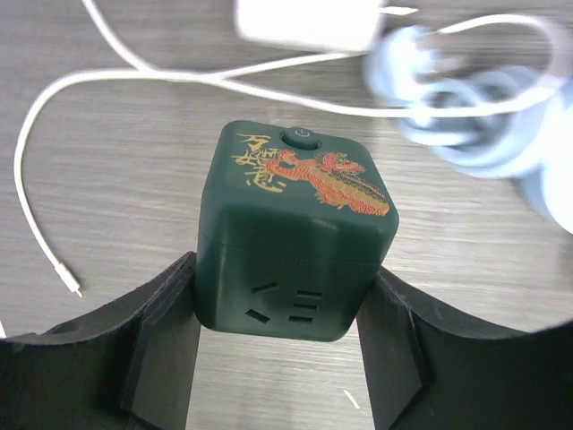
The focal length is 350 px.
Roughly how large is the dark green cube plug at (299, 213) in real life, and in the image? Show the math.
Actual size ≈ 7.2 cm
Edge pixels: (284, 337), (310, 130)
Apparent size = √((310 − 284)² + (337 − 130)²) = 209 px
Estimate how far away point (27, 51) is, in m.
0.215
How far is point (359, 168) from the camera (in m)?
0.114
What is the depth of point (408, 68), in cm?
16.8
